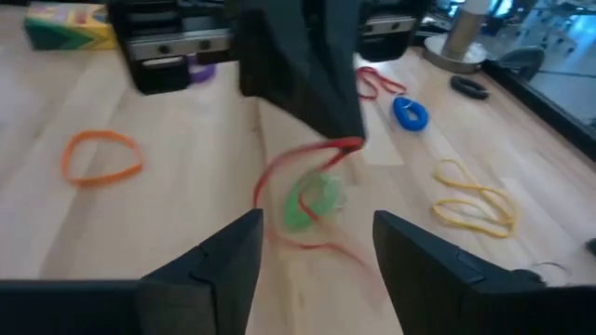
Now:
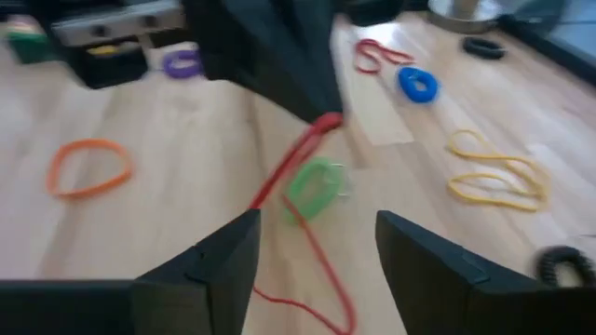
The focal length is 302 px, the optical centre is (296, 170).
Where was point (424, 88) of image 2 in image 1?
[415, 118]
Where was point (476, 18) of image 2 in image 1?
[465, 60]
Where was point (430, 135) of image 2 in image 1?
[418, 161]
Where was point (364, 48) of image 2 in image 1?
[364, 75]
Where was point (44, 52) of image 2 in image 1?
[61, 42]
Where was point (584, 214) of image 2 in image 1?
[545, 244]
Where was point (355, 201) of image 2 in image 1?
[348, 213]
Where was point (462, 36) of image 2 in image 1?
[451, 75]
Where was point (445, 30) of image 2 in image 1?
[437, 67]
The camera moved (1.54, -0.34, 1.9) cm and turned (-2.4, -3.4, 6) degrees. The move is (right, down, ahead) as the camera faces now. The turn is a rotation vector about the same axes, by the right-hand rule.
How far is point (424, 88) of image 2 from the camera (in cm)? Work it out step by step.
Match in image 1: (415, 118)
Lens distortion: small
Corrected for the turn = (415, 118) rotated by (2.4, 3.4, -6) degrees = (430, 90)
Parallax in x = 430 - 424 = 6 px, too small to triangulate
Estimated depth ~ 32.0 cm
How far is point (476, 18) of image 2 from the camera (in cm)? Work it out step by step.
Match in image 1: (465, 60)
Lens distortion: small
Corrected for the turn = (465, 60) rotated by (2.4, 3.4, -6) degrees = (479, 22)
Parallax in y = 22 - 18 = 4 px, too small to triangulate
Estimated depth ~ 43.2 cm
